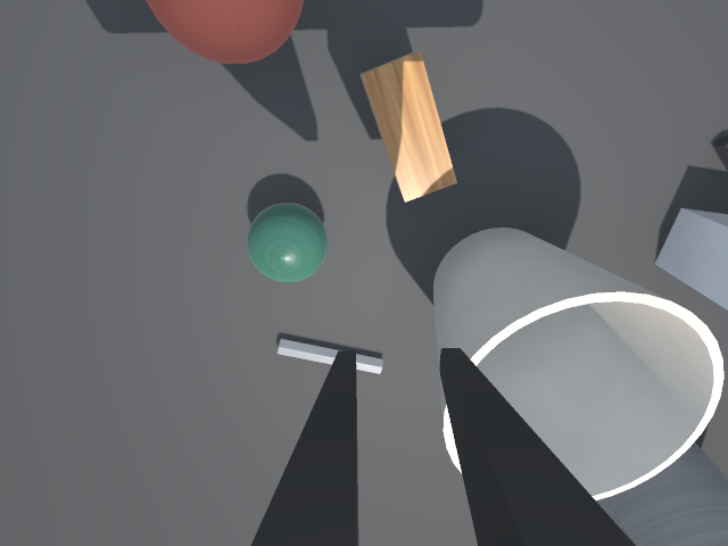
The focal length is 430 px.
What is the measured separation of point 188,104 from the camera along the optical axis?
0.176 meters

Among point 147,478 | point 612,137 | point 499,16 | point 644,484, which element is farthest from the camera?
point 147,478

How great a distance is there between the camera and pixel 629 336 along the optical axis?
165 millimetres

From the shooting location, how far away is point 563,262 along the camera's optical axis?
0.146m

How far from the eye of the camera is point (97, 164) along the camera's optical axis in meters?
0.185

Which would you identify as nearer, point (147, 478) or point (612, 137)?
point (612, 137)

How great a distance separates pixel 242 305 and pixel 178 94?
9.9 centimetres

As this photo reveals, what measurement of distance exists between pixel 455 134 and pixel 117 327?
0.190 metres

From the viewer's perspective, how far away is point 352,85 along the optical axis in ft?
0.575

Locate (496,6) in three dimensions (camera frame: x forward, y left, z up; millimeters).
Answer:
(165, -51, 103)

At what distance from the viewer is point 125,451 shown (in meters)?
0.257

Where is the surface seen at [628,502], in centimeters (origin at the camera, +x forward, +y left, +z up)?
(22.7, -14.0, -12.1)

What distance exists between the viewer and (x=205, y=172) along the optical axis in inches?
7.40

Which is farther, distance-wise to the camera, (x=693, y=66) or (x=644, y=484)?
(x=644, y=484)

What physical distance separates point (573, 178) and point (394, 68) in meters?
0.100

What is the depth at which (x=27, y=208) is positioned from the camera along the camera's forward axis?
0.192 meters

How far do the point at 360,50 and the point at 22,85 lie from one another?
135 mm
